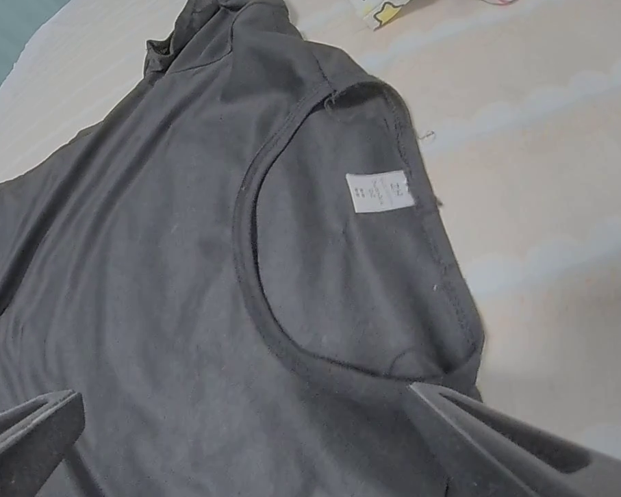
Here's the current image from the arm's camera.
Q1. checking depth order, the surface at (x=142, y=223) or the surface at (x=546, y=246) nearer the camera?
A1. surface at (x=546, y=246)

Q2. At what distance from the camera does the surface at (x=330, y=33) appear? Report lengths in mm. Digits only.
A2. 242

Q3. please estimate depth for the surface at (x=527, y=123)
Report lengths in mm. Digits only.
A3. 164

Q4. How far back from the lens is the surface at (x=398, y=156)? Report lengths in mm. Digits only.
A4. 183

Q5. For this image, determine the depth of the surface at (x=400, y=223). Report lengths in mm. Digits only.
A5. 170

